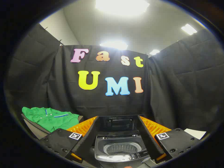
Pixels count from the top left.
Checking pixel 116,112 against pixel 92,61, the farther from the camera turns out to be pixel 92,61.
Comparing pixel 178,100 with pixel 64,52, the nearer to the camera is pixel 178,100.
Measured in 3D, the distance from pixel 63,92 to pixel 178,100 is 157cm.
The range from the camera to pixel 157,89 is 99cm.
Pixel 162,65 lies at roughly 105cm from the camera.
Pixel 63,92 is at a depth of 93cm.
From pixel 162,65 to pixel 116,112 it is 114cm.
